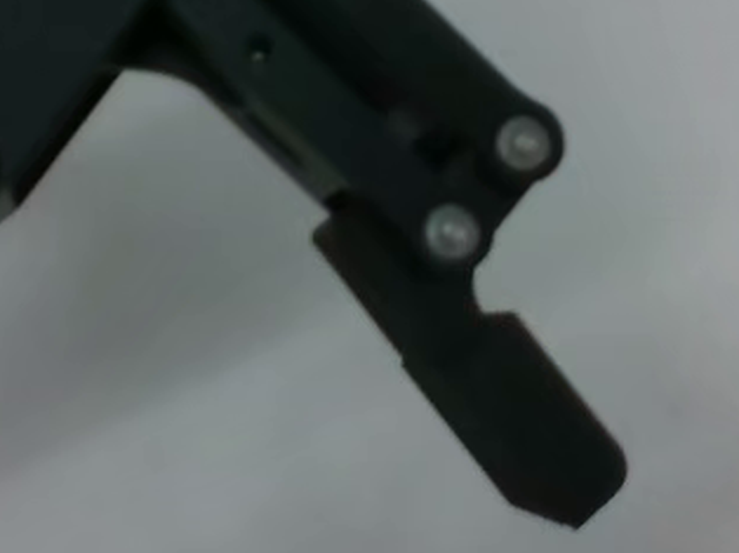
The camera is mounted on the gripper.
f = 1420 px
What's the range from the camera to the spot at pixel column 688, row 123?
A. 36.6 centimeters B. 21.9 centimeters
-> B
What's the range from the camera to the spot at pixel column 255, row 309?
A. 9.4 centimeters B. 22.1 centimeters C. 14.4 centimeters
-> B
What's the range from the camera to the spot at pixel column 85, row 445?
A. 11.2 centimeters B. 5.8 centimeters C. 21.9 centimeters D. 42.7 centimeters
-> C
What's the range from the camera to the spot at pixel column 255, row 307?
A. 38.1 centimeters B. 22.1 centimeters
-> B
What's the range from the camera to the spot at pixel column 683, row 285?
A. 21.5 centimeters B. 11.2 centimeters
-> A
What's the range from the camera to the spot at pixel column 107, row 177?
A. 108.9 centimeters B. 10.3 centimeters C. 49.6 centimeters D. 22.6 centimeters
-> D
